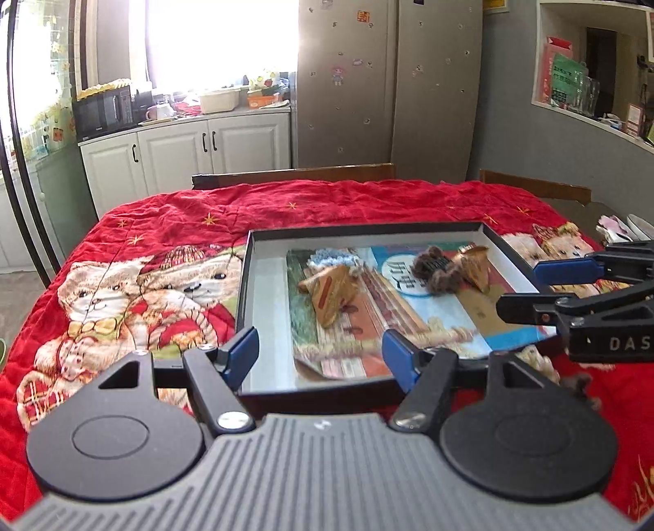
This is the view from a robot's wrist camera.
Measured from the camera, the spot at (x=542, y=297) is 0.14 m away.
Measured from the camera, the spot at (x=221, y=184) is 0.64 m away.
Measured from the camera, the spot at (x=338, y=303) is 0.28 m away.
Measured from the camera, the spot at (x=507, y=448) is 0.04 m away.
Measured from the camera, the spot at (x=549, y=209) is 0.53 m away.
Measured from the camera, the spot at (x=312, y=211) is 0.48 m away.
